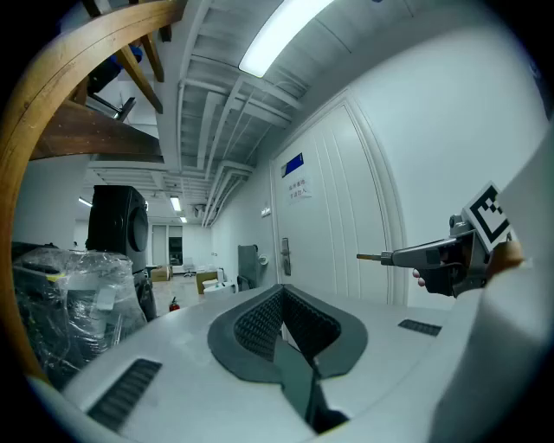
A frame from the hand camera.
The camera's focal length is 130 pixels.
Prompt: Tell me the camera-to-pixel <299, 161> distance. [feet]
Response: 3 ft

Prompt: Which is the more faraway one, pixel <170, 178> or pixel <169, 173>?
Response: Pixel <170, 178>

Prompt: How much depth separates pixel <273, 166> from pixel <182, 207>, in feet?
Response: 6 ft

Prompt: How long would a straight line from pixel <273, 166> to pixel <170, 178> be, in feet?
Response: 8 ft

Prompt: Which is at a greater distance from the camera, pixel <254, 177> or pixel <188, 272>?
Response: Pixel <188, 272>

